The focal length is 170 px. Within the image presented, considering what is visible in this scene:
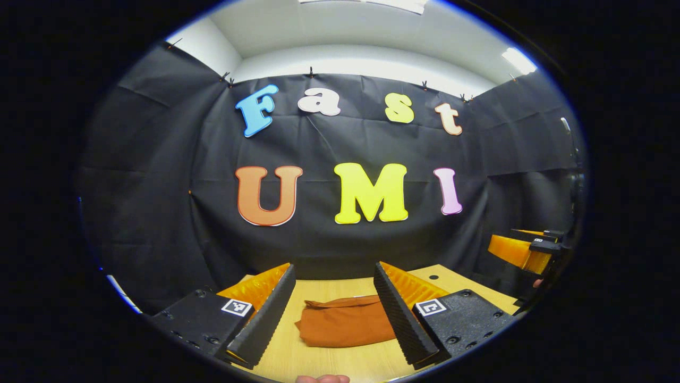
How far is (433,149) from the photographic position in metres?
0.774

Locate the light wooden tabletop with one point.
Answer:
[340, 361]

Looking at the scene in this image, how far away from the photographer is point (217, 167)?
0.654 meters

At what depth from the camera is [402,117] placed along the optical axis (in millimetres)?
774

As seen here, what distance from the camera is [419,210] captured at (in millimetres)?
731

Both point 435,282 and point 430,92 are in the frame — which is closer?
point 435,282

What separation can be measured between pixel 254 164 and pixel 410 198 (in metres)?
0.733

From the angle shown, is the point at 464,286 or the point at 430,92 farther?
the point at 430,92

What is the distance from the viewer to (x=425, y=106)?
2.644ft

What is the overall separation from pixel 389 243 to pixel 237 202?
71.0 centimetres

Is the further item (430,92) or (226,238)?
(430,92)

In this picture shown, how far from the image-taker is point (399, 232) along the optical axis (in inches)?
27.83

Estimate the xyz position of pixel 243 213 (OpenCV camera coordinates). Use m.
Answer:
(-0.418, 0.088, 0.657)

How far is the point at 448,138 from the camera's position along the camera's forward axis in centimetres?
79.1

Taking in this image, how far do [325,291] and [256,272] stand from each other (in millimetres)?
357

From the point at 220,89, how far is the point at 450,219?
1619 millimetres

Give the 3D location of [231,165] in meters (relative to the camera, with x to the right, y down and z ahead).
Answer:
(-0.504, -0.157, 0.674)

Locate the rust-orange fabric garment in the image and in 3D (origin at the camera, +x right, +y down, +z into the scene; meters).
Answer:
(345, 322), at (0.020, 0.420, 0.365)

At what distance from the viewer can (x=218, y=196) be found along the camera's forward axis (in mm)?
642
